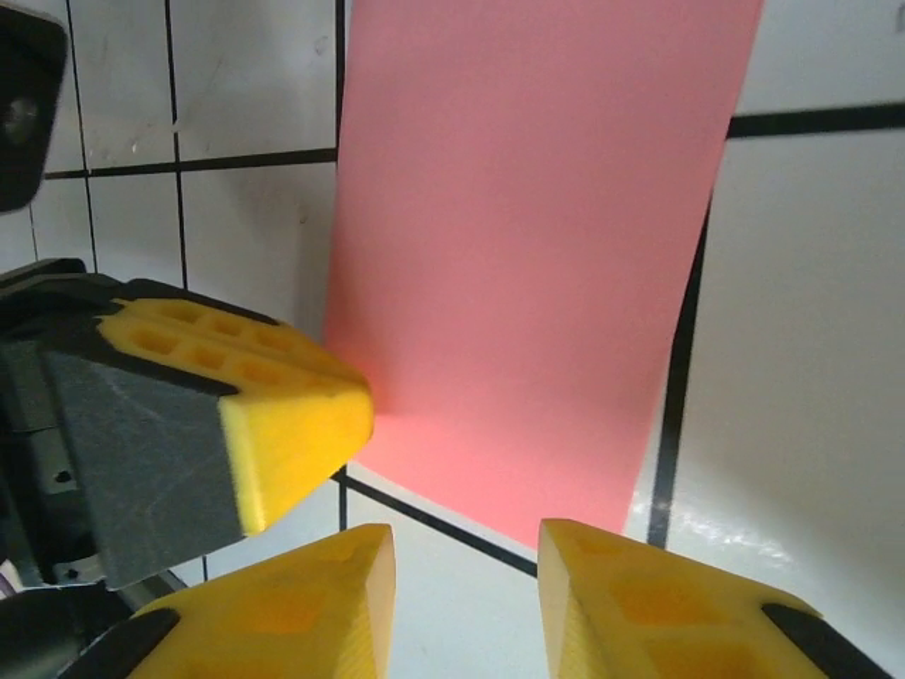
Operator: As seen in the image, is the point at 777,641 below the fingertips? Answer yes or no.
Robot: yes
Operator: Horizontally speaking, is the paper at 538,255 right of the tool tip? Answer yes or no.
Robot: yes
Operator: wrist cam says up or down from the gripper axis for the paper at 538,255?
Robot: up
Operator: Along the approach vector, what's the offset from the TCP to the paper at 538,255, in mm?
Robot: 51 millimetres
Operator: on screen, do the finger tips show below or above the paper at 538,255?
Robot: below
